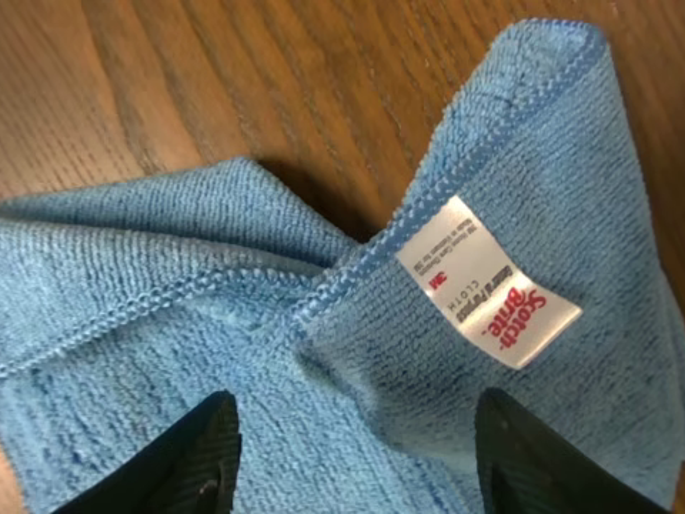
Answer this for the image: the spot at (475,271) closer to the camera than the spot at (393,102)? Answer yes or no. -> yes
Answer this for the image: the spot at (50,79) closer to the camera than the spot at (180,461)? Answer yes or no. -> no
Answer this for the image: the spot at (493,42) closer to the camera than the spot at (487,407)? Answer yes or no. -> no
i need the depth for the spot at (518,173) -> The spot at (518,173) sits about 125 mm away.
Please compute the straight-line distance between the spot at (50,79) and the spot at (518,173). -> It comes to 152 mm.
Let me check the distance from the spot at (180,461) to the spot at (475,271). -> It comes to 84 mm.
